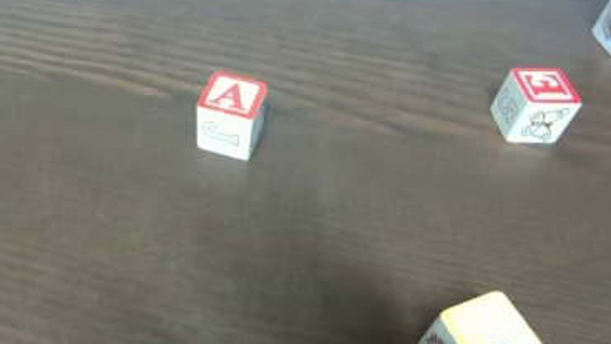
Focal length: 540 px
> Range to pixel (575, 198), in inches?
12.0
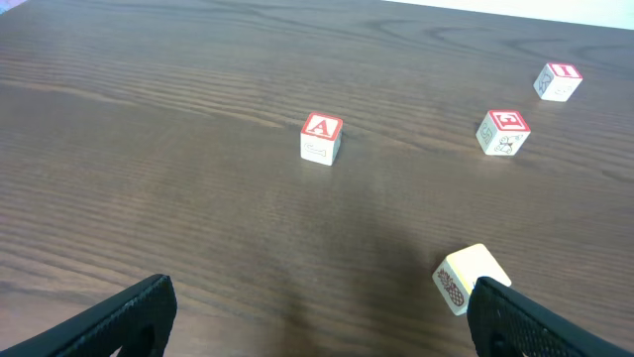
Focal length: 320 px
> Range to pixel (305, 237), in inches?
9.5
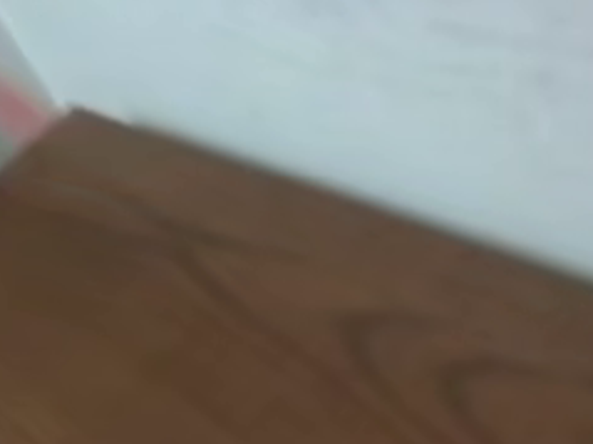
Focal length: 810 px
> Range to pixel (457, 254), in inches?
22.1
